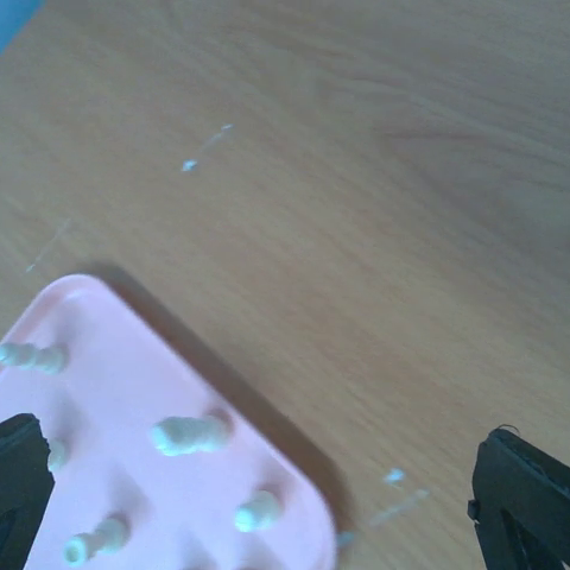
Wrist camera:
Ignoring sideways offset, the pink rounded-corner plastic tray near [125, 380] is ahead of the fingertips along the gripper's pointing direction by 0.137 m.
Lining my fingers up with the pink rounded-corner plastic tray near [125, 380] takes a sideways move of 0.078 m to the left.
